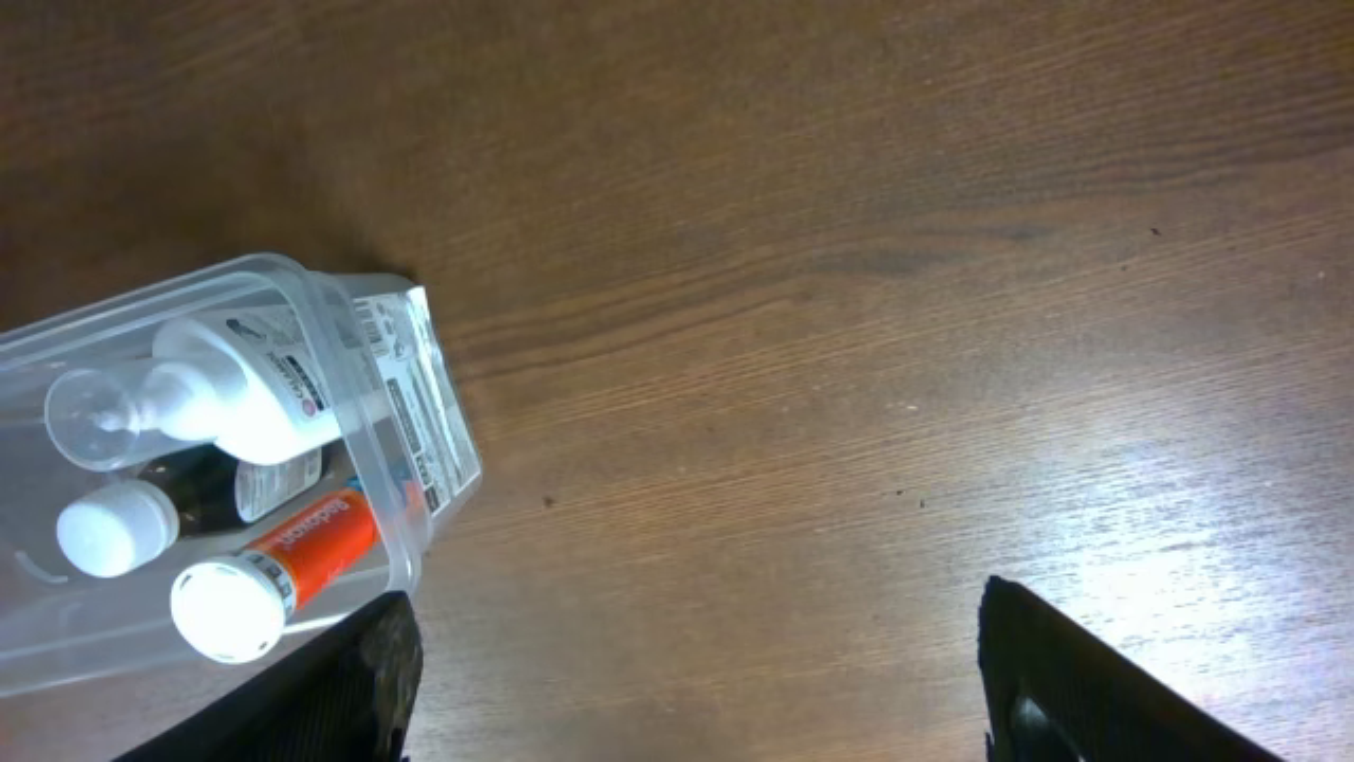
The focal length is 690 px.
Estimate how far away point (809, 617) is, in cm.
33.2
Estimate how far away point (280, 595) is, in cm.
20.5
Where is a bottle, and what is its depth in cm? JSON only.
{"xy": [199, 494], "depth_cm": 26.3}
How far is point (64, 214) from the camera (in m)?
0.338
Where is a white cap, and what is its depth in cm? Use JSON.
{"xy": [119, 525], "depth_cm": 23.1}
